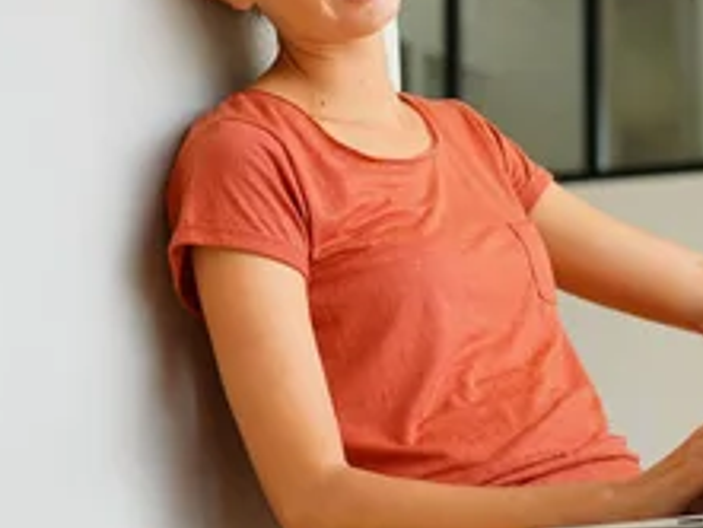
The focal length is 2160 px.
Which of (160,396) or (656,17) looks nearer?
(160,396)

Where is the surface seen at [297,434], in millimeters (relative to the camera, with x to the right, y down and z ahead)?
(-40, 127, 1608)

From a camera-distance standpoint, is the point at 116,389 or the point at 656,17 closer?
the point at 116,389

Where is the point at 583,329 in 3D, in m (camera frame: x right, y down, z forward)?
(0.45, 0.13, 4.21)

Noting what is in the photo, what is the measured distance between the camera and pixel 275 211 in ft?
5.50

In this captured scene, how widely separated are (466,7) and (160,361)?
5420 mm

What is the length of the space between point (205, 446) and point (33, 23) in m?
0.39

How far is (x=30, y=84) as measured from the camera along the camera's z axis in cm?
169

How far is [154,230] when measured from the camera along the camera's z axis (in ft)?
5.91

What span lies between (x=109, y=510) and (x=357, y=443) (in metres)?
0.21

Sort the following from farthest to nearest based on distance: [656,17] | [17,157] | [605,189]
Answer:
1. [656,17]
2. [605,189]
3. [17,157]

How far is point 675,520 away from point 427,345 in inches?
12.5

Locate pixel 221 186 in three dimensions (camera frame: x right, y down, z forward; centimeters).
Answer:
(-10, -6, 169)

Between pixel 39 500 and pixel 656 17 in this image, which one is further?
pixel 656 17

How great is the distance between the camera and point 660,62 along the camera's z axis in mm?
7393

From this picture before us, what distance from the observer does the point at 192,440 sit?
182cm

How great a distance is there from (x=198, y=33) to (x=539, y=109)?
493 centimetres

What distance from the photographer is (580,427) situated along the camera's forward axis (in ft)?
5.73

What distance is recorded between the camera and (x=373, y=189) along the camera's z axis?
1.76m

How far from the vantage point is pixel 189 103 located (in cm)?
186

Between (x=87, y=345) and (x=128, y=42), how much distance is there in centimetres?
26

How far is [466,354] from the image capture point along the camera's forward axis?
1.72m

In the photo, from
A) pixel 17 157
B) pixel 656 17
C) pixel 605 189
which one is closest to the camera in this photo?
pixel 17 157
